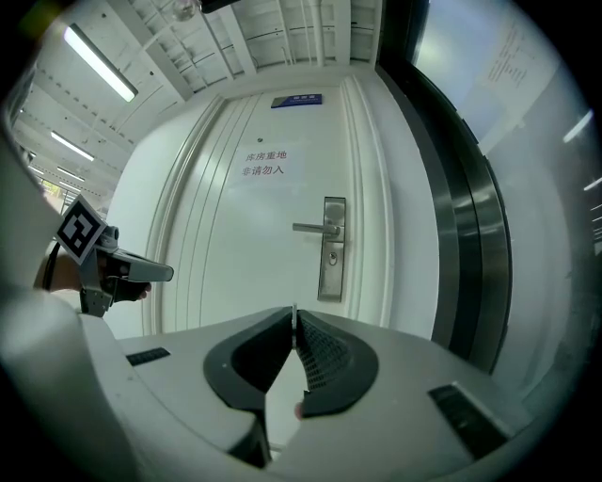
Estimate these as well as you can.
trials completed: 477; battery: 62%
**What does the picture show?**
A fisheye view past dark gripper fingers of a closed white door with a metal handle and a paper sign in red Chinese characters, with another hand-held device at the left.

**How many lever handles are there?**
One.

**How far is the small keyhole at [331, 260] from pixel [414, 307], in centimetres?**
29.7

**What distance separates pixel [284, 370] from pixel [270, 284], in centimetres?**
28.8

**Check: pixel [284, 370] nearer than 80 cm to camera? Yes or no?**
yes

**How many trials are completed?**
477 trials.

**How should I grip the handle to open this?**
Grasp the lever and press down.

